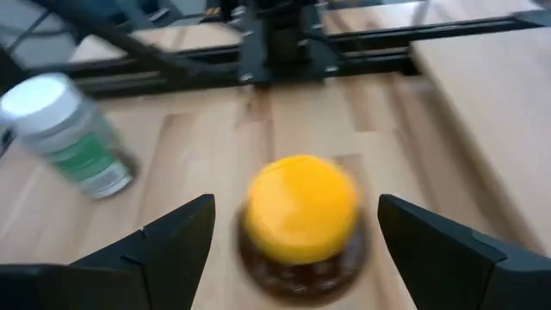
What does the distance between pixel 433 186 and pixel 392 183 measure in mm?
38

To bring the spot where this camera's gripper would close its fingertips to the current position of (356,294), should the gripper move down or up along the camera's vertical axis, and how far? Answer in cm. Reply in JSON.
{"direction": "down", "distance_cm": 9.0}

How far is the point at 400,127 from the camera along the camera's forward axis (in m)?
0.317

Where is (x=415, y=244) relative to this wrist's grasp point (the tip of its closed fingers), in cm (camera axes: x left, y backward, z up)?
(-3.2, 2.6, -0.8)

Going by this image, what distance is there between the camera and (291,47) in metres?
0.350

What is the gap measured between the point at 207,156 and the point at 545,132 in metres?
0.318

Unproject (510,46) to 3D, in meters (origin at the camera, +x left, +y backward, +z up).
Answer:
(-0.265, -0.310, 0.121)

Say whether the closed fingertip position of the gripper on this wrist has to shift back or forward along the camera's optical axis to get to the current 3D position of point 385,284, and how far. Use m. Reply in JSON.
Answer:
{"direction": "forward", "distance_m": 0.112}

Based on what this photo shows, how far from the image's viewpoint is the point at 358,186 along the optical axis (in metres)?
0.276

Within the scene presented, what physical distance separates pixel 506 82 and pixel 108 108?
0.474 meters

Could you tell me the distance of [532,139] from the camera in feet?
0.777

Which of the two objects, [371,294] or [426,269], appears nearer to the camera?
[426,269]

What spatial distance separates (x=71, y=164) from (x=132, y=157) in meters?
0.084

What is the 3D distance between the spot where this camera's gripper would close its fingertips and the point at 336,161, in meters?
0.196

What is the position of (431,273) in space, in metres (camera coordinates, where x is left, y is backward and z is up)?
(-0.044, -0.077, -0.032)

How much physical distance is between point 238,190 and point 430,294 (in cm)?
22.3

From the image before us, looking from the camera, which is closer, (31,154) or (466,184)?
(466,184)

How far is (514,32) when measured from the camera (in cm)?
32.6

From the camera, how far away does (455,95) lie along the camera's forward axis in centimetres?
27.7

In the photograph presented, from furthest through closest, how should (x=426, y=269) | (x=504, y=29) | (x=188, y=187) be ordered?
(x=504, y=29) → (x=188, y=187) → (x=426, y=269)

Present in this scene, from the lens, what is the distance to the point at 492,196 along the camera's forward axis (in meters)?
0.256

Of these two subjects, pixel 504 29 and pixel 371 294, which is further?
pixel 504 29

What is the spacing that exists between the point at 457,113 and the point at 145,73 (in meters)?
0.397

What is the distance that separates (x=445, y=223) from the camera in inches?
3.10

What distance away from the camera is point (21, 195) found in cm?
30.7

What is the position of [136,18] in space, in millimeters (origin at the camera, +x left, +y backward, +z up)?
(548, -1119, 552)

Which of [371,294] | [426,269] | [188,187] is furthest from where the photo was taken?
[188,187]
